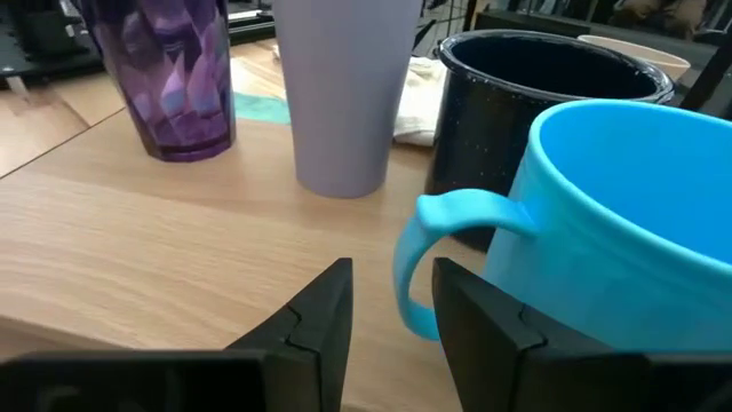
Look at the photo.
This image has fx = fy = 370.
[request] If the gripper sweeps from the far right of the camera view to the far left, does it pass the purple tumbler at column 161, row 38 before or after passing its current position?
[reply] After.
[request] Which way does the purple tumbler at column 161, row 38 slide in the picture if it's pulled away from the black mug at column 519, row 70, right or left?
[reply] Left.
